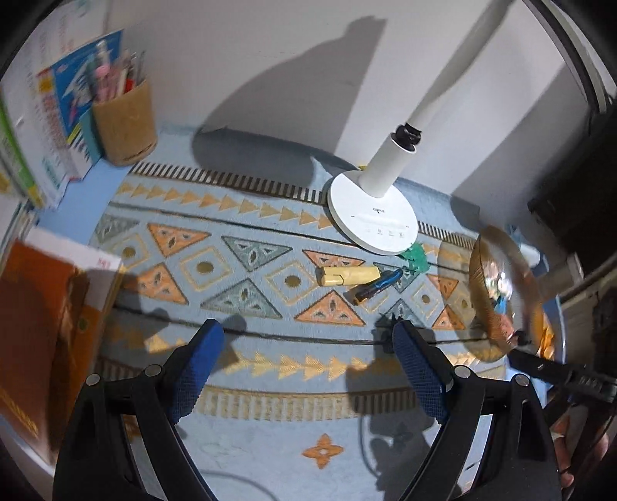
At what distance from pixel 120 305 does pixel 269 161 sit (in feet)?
0.97

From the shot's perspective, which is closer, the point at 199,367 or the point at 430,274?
the point at 199,367

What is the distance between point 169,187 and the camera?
0.28 metres

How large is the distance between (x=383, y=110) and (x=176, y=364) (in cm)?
38.9

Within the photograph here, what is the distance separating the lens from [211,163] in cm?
32.0

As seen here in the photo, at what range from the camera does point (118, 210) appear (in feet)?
0.79

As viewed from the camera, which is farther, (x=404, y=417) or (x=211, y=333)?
(x=404, y=417)

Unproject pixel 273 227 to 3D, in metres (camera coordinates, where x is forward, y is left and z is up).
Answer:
(0.298, 0.041, 0.037)

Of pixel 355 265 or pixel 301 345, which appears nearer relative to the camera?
pixel 301 345

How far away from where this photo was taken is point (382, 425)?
21.2 cm

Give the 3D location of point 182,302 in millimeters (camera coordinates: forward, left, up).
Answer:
(221, 129, -47)

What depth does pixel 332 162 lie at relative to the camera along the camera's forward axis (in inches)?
15.42

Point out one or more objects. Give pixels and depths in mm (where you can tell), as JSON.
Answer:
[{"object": "patterned mat", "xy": [247, 308], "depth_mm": 240}, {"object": "bowl", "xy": [498, 293]}]

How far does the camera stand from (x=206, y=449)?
0.512 feet

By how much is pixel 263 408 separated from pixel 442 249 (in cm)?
38.3

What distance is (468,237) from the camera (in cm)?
43.4

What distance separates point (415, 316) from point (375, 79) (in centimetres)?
34.3

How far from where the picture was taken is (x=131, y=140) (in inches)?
9.73
